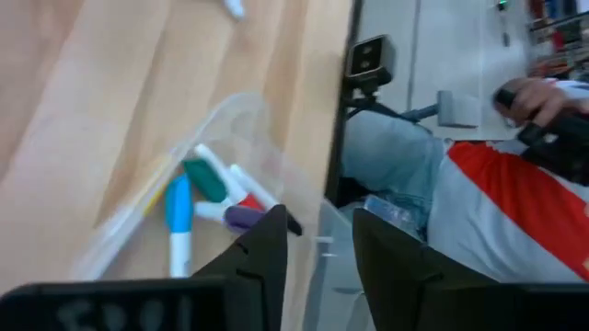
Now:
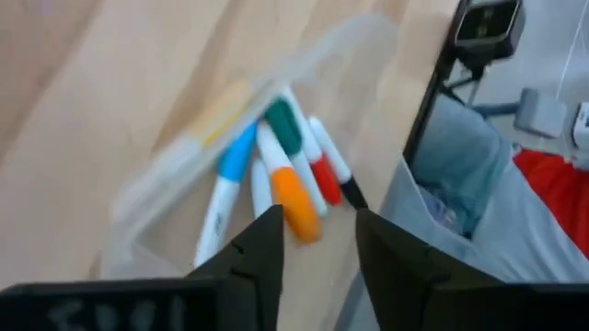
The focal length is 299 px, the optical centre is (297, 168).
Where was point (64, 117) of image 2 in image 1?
[10, 215]
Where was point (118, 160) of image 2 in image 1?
[64, 239]
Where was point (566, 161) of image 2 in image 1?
[487, 146]
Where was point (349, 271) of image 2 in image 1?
[302, 290]
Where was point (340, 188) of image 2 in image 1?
hidden
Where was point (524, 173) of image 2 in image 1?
[458, 164]
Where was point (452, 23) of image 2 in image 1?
[344, 61]
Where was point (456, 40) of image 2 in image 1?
[350, 75]
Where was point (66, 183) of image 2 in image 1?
[19, 269]
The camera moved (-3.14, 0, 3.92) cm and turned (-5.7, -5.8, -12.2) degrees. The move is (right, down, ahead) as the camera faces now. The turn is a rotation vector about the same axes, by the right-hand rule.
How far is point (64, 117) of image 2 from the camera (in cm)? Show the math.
Match in image 1: (10, 215)
Lens distortion: small
With the camera's turn undone = (10, 215) rotated by (5.7, 5.8, 12.2) degrees = (63, 129)
Disparity in y = 129 - 117 = 12 px
Pixels from centre = 129 - 168 = -39 px
Depth = (focal length * move down - pixels from centre * move ahead) / disparity = (299 * 0 - (-39) * 3.92) / 12 = (0 - (-152.88)) / 12 = 152.88 / 12 = 12.7 cm
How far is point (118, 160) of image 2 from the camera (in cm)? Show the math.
Match in image 1: (64, 239)
Lens distortion: small
With the camera's turn undone = (64, 239) rotated by (5.7, 5.8, 12.2) degrees = (105, 161)
Disparity in x = 105 - 118 = -13 px
Pixels from centre = 105 - 297 = -192 px
Depth = (focal length * move right - pixels from centre * move ahead) / disparity = (299 * (-3.14) - (-192) * 3.92) / (-13) = (-938.86 - (-752.64)) / (-13) = -186.22 / (-13) = 14.3 cm
